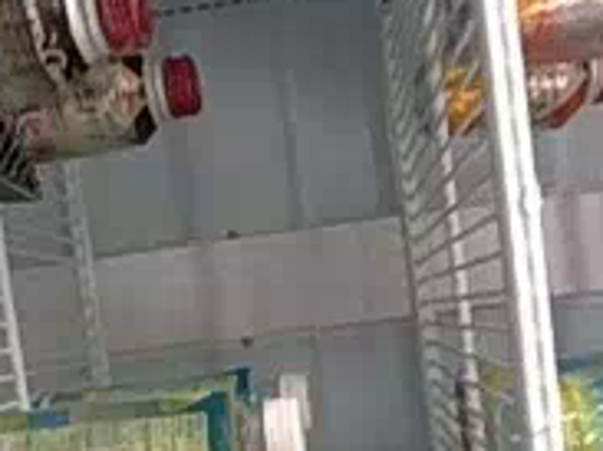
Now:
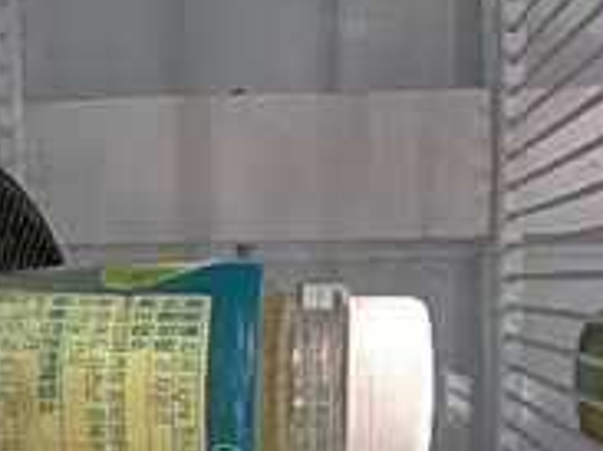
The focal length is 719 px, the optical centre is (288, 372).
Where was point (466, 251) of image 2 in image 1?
[400, 327]
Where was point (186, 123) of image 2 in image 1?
[200, 262]
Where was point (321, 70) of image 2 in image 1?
[286, 216]
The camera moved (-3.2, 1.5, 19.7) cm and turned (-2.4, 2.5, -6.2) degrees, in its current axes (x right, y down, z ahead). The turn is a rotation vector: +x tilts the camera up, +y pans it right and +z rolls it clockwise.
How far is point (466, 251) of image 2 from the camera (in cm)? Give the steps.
Same point in image 1: (400, 327)
Lens distortion: small
Without the rotation = (400, 327) rotated by (2.4, -2.5, 6.2) degrees = (374, 308)
Parallax in x = 374 - 466 = -92 px
Pixels from centre = 374 - 288 = 86 px
Depth = (focal length · move right - pixels from centre · move ahead) / parallax = (719 · (-3.2) - 86 · 19.7) / (-92) = (-2300.8 - 1694.2) / (-92) = -3995 / (-92) = 43.4 cm
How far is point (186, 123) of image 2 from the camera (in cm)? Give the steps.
Same point in image 1: (200, 262)
Lens distortion: small
Without the rotation = (200, 262) rotated by (2.4, -2.5, 6.2) degrees = (181, 220)
Parallax in y = 220 - 123 = 97 px
Pixels from centre = 220 - 372 = -152 px
Depth = (focal length · move down - pixels from centre · move ahead) / parallax = (719 · 1.5 - (-152) · 19.7) / 97 = (1078.5 - (-2994.4)) / 97 = 4072.9 / 97 = 42.0 cm
